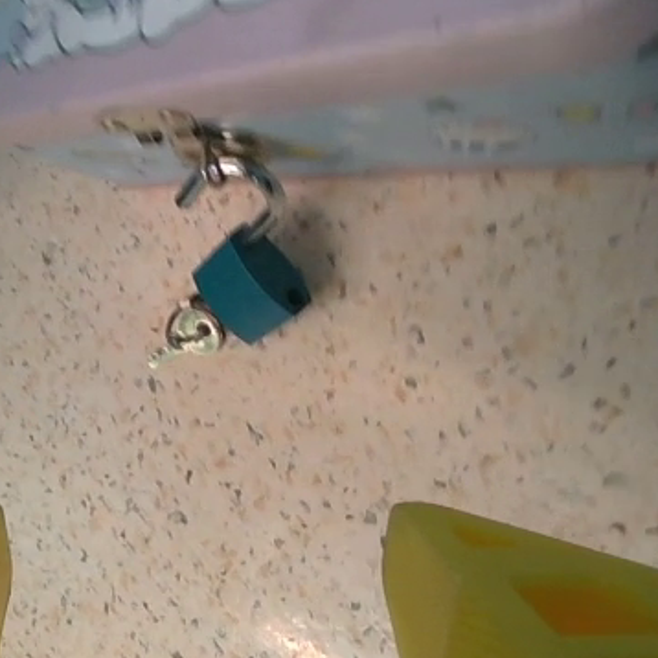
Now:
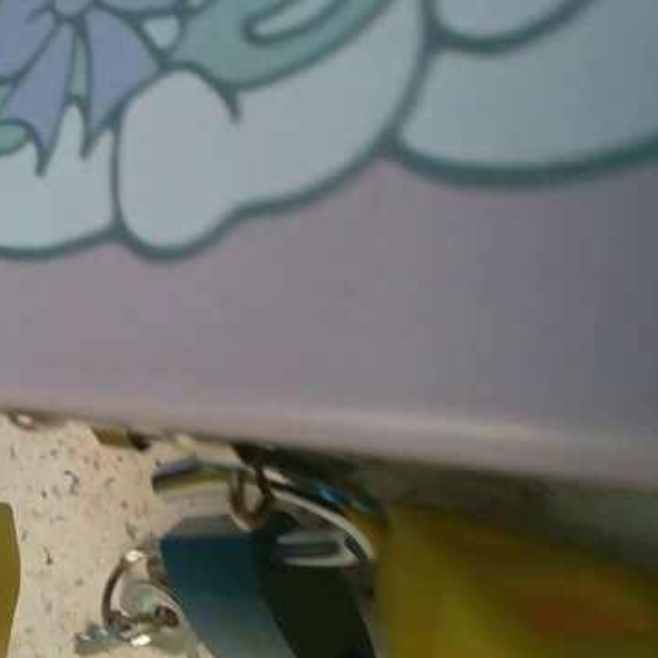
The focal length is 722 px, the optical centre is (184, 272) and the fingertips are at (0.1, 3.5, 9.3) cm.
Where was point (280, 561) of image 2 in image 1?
[246, 242]
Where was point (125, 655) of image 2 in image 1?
[185, 361]
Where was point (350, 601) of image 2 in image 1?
[285, 260]
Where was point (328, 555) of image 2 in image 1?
[262, 223]
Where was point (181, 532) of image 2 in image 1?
[201, 265]
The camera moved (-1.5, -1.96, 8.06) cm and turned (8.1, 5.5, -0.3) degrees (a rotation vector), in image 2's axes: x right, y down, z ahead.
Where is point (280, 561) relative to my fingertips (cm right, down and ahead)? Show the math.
In image 1: (246, 242)
Lens distortion: small
Without the rotation = (246, 242) rotated by (-8.1, -5.5, 0.3) degrees = (176, 344)
Parallax in y = 344 − 561 = -217 px
Pixels from centre = 344 − 272 = 72 px
Depth = (focal length × move down − pixels from centre × move ahead) / parallax = (722 × (-1.96) − 72 × 8.06) / (-217) = (-1415.12 − 580.32) / (-217) = -1995.44 / (-217) = 9.2 cm
Right of the camera = (x − centre x) × depth / focal length = (280 − 184) × 9.2 / 722 = 1.2 cm
Down from the camera = (y − centre y) × depth / focal length = (561 − 272) × 9.2 / 722 = 3.7 cm
From the fingertips = (right, down, depth) − fingertips = (1.2, 3.7, 9.2) − (0.1, 3.5, 9.3) = (1.1, 0.2, -0.1) cm
Would closing now pinch that exact spot? yes
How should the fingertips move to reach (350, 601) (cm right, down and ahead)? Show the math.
In image 1: (285, 260)
Lens distortion: small
Without the rotation = (285, 260) rotated by (-8.1, -5.5, 0.3) degrees = (215, 363)
Parallax in y = 363 − 601 = -238 px
Pixels from centre = 363 − 272 = 91 px
Depth = (focal length × move down − pixels from centre × move ahead) / parallax = (722 × (-1.96) − 91 × 8.06) / (-238) = (-1415.12 − 733.46) / (-238) = -2148.58 / (-238) = 9.0 cm
Right of the camera = (x − centre x) × depth / focal length = (350 − 184) × 9.0 / 722 = 2.1 cm
Down from the camera = (y − centre y) × depth / focal length = (601 − 272) × 9.0 / 722 = 4.1 cm
From the fingertips = (right, down, depth) − fingertips = (2.1, 4.1, 9.0) − (0.1, 3.5, 9.3) = (2.0, 0.6, -0.3) cm
Would closing now pinch that exact spot? yes
